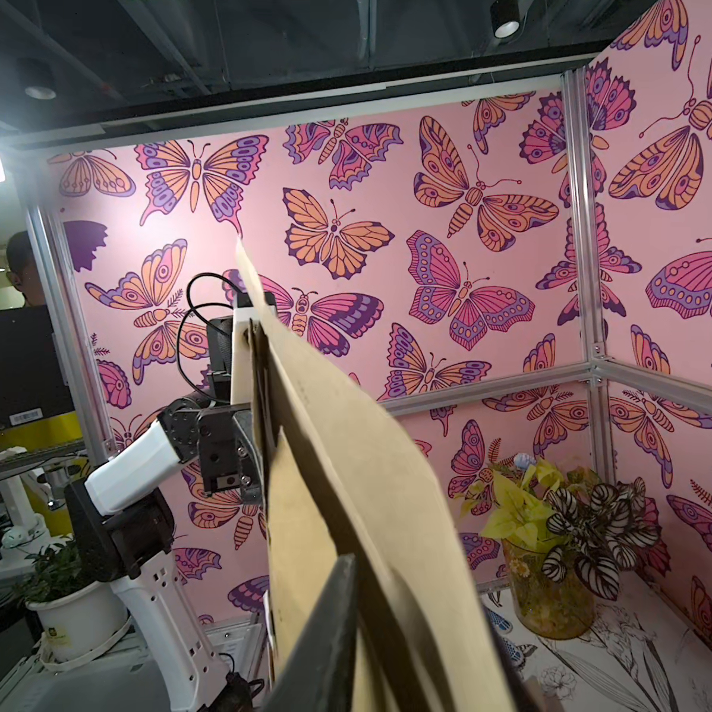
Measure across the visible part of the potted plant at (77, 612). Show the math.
Real size ≈ 22.1 cm
Edge pixels: (42, 549), (97, 647)
Apparent size = √((97 - 42)² + (647 - 549)²) = 112 px
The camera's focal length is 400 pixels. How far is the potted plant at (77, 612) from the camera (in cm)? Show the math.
Depth = focal length · real size / apparent size = 400 · 22.1 / 112 = 78.9 cm
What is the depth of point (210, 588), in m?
0.866
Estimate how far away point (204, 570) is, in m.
0.859
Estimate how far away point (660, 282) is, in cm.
66.1
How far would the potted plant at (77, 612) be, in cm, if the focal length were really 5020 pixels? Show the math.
Depth = focal length · real size / apparent size = 5020 · 22.1 / 112 = 990.6 cm
